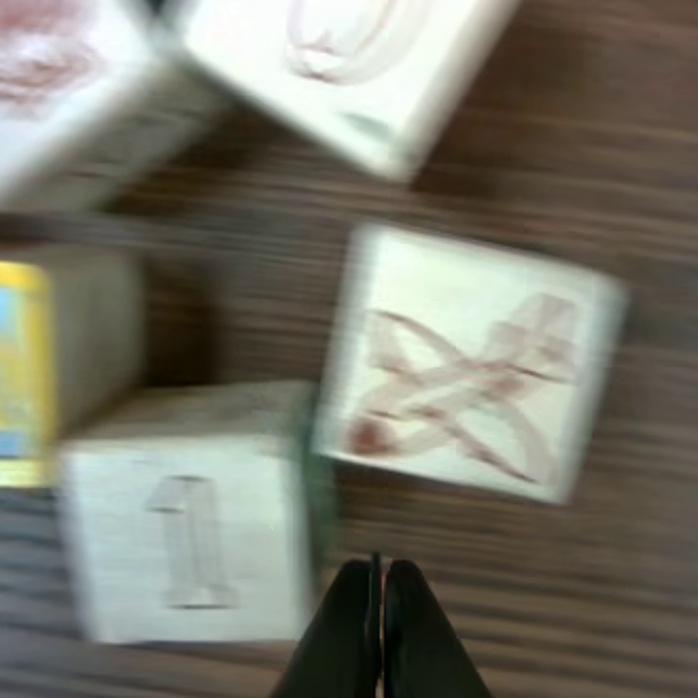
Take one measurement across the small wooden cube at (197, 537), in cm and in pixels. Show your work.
Physical size ≈ 3.6 cm
Edges: (195, 388), (199, 638)
Size in pixels = √((199 − 195)² + (638 − 388)²) = 250 px
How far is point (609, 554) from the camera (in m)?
0.12
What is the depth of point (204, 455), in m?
0.09
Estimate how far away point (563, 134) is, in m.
0.11
